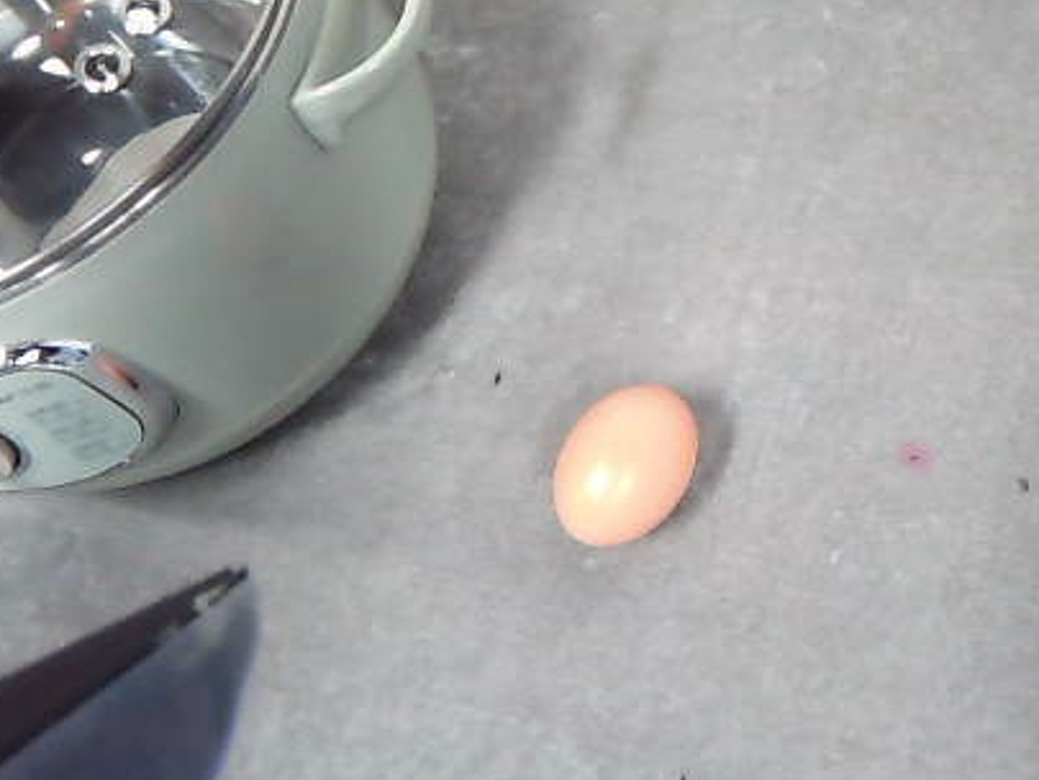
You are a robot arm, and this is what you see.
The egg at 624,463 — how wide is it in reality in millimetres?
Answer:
48 millimeters
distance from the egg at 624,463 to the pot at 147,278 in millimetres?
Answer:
154 millimeters
